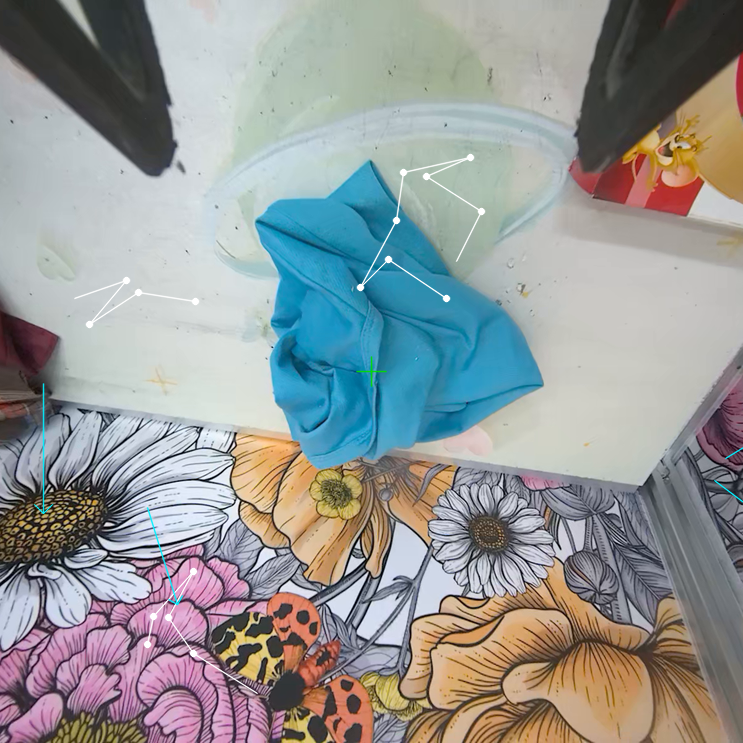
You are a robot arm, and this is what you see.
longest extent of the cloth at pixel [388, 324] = 23.5 centimeters
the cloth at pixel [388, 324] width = 14.6 centimeters
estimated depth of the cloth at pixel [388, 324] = 30.3 centimeters
